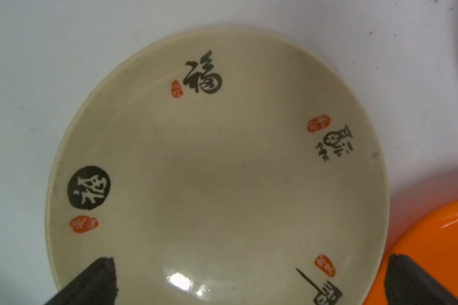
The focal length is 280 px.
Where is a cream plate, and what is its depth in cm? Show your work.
Location: (217, 178)
Opposite edges: (47, 196), (388, 196)
Apparent span = 388 − 47 = 341 px
Actual span ≈ 15.5 cm
Depth = focal length × actual span / apparent span = 280 × 15.5 / 341 = 12.7 cm
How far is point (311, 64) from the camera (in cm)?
13.7
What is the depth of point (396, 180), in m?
0.156
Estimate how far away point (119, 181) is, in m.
0.130
